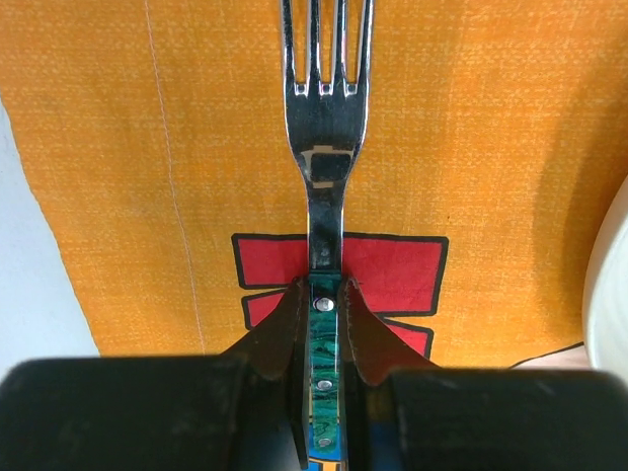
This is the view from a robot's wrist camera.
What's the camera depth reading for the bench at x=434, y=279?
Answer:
I can't tell, because I don't see any bench.
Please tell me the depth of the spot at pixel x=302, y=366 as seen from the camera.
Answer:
I'd say 9.5 cm.
